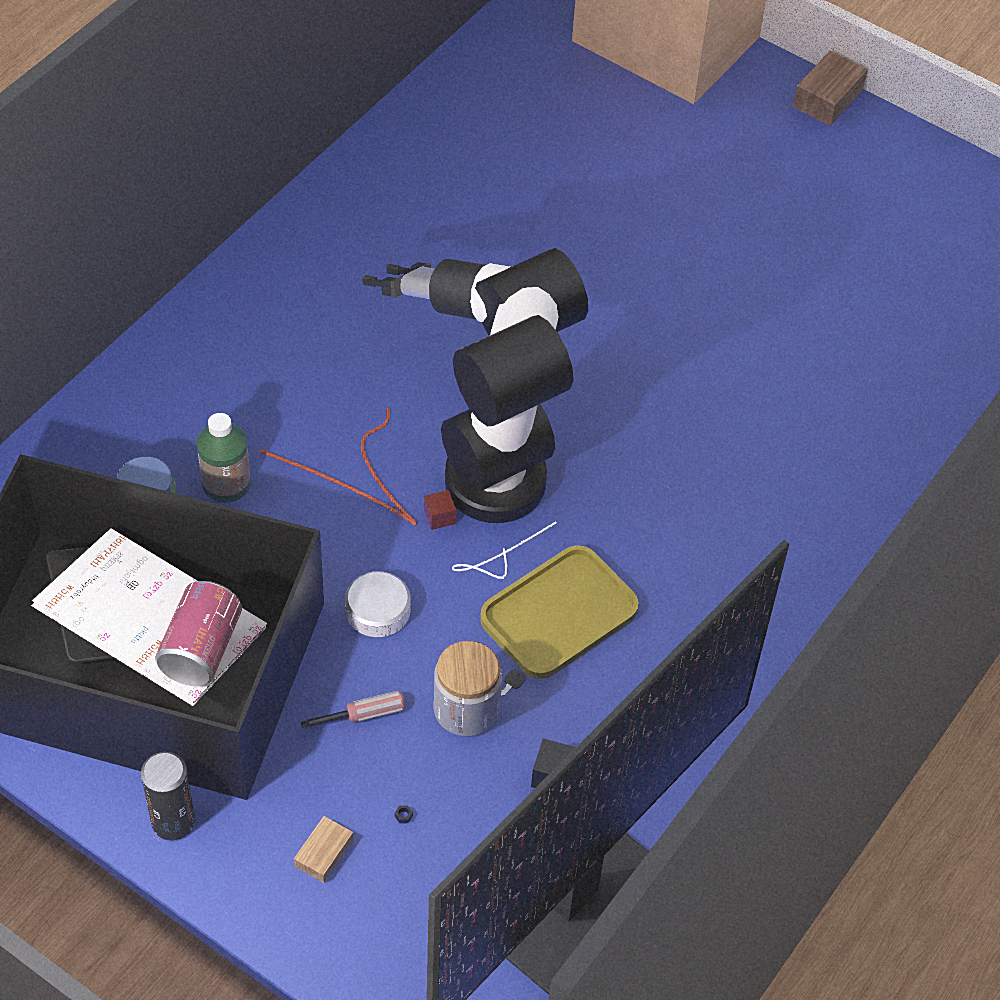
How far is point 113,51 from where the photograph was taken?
2696 millimetres

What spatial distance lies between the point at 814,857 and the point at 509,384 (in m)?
0.82

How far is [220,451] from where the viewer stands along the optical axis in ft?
9.26

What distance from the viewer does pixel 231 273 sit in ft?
10.30

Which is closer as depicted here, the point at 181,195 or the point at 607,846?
the point at 607,846

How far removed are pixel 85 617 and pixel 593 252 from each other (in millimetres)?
996

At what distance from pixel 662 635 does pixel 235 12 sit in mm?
1010

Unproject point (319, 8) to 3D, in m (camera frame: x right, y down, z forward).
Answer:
(-0.257, -0.701, 3.063)

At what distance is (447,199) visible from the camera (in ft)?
10.64

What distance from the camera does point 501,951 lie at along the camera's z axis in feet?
7.72

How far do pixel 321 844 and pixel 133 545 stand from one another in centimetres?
46.0

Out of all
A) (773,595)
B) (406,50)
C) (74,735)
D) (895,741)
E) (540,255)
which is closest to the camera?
(773,595)

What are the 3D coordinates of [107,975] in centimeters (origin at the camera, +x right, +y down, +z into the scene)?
(-59.9, 72.6, 327.9)

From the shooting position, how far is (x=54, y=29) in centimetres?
448.2

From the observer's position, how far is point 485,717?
8.782ft

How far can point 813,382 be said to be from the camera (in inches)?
120.54

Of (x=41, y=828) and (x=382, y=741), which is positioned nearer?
(x=382, y=741)
